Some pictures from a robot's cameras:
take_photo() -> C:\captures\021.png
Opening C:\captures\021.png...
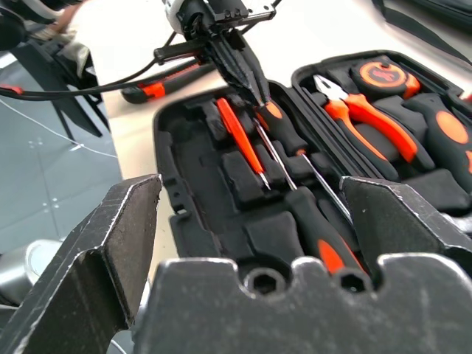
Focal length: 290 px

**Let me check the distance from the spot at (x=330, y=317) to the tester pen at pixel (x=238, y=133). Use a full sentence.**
The direct distance between the spot at (x=330, y=317) and the tester pen at pixel (x=238, y=133) works out to 23.2 centimeters.

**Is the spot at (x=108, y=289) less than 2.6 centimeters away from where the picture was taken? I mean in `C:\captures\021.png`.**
Nope

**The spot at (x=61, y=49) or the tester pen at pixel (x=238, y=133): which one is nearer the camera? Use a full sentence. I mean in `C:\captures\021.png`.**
In the depth comparison of the spot at (x=61, y=49) and the tester pen at pixel (x=238, y=133), the closer one is the tester pen at pixel (x=238, y=133).

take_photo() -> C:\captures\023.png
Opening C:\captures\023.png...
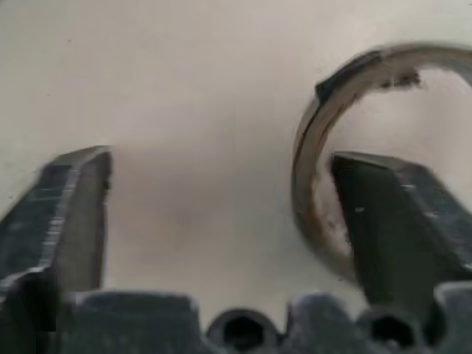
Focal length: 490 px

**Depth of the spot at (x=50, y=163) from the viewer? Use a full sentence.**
Measured from the camera, the spot at (x=50, y=163) is 9.6 centimeters away.

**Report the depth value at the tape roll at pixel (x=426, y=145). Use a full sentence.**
The distance between the camera and the tape roll at pixel (x=426, y=145) comes out to 10.9 centimeters.

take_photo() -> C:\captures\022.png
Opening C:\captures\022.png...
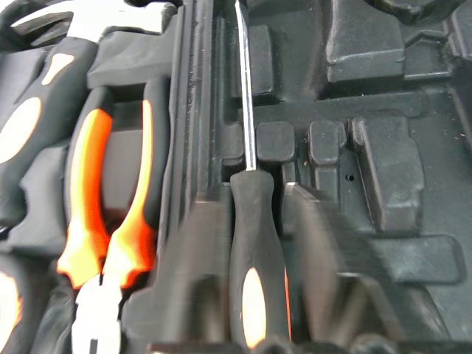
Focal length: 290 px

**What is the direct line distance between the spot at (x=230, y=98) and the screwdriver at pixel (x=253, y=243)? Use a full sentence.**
The Euclidean distance from the spot at (x=230, y=98) to the screwdriver at pixel (x=253, y=243) measures 7.3 centimeters.

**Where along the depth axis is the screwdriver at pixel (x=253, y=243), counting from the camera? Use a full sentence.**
The distance from the camera to the screwdriver at pixel (x=253, y=243) is 11.4 centimeters.

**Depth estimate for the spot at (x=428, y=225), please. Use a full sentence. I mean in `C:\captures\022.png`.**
From where the picture was taken, the spot at (x=428, y=225) is about 12.2 centimeters away.

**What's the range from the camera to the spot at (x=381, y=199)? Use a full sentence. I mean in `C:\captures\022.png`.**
The depth at the spot at (x=381, y=199) is 11.2 centimeters.

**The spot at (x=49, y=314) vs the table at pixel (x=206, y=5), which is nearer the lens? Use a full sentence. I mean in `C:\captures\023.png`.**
Of the spot at (x=49, y=314) and the table at pixel (x=206, y=5), the lower depth value goes to the spot at (x=49, y=314).

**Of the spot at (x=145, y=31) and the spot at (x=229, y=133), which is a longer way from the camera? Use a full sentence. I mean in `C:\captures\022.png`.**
Measured from the camera, the farther of the spot at (x=145, y=31) and the spot at (x=229, y=133) is the spot at (x=145, y=31).

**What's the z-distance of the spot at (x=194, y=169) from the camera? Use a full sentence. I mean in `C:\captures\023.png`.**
The spot at (x=194, y=169) is at a depth of 10.7 centimeters.

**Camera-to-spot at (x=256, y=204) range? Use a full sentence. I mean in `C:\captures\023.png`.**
The camera is separated from the spot at (x=256, y=204) by 10.8 centimeters.

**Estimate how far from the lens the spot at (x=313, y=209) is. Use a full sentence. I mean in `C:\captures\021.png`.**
Looking through the camera, the spot at (x=313, y=209) is about 21.0 centimeters away.

